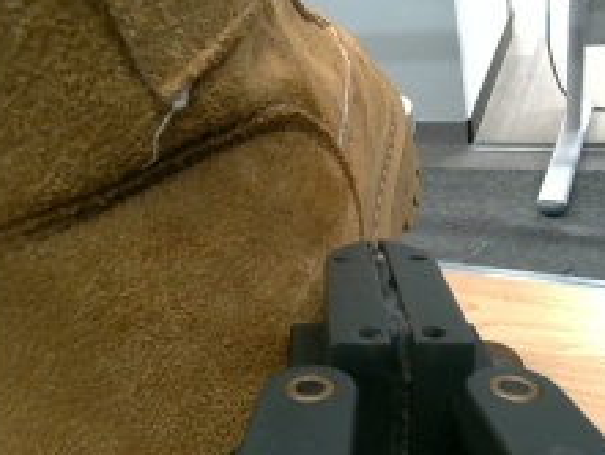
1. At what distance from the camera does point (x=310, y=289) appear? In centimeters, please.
about 11.1 cm
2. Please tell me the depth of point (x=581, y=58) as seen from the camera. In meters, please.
about 1.486 m
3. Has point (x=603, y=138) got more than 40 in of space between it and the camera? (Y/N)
Y
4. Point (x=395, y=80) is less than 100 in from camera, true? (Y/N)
Y
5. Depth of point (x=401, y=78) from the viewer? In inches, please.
about 66.8 in
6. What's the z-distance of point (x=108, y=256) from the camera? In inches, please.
about 4.0 in
